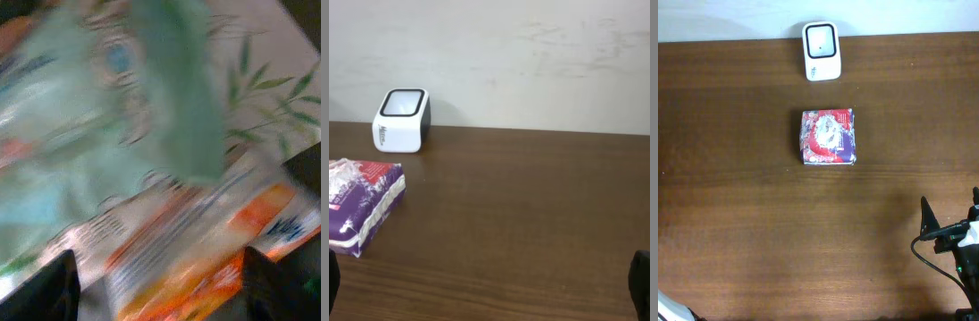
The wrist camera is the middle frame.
Q1. how far till the fingertips are even with the purple packet at (332,201)
(in mm) A rough figure will do.
A1. 189

Q2. For alignment with the purple packet at (332,201), would you move the gripper left or right?
A2. left

